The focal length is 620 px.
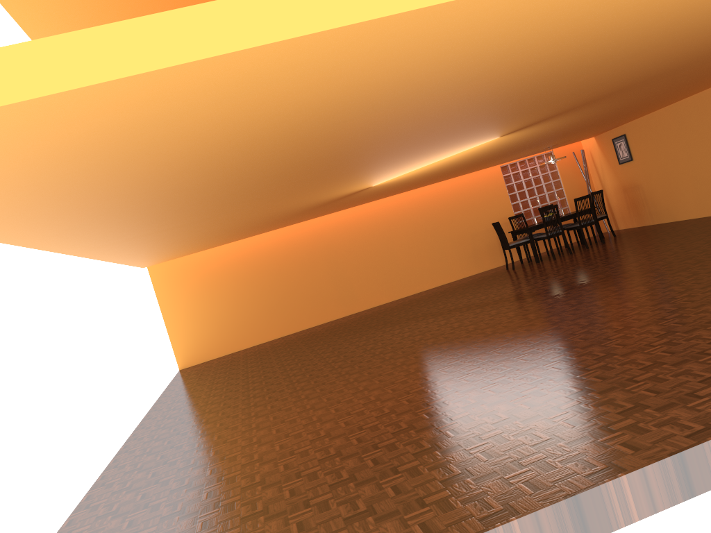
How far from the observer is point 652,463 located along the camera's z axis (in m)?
2.14

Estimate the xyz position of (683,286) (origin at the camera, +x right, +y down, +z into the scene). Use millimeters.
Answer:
(2548, 159, 4783)

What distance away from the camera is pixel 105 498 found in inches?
149

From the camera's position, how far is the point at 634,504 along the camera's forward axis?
212 centimetres

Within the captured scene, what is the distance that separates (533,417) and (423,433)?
1.89ft

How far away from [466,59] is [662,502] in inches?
79.2

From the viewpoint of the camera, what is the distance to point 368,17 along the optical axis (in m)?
2.01

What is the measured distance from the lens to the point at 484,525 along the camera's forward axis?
6.78 feet

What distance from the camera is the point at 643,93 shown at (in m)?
6.48

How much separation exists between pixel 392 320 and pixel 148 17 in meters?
6.48

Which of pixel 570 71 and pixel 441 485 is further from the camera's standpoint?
pixel 570 71

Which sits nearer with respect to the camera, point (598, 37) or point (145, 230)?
point (598, 37)

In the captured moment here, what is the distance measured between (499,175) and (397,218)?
2051 millimetres

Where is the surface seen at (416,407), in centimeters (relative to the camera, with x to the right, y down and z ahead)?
(37, 85, 371)

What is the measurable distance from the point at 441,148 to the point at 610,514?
429cm

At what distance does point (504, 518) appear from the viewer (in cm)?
208

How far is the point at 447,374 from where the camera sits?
429 cm

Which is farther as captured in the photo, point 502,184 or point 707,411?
point 502,184

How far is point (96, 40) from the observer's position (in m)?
1.85

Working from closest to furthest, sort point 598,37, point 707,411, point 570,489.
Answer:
point 570,489 < point 707,411 < point 598,37

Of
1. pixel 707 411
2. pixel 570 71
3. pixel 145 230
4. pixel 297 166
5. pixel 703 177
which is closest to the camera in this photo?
pixel 707 411

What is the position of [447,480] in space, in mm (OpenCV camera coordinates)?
(376, 876, 2519)

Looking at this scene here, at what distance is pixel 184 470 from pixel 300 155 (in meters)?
2.15
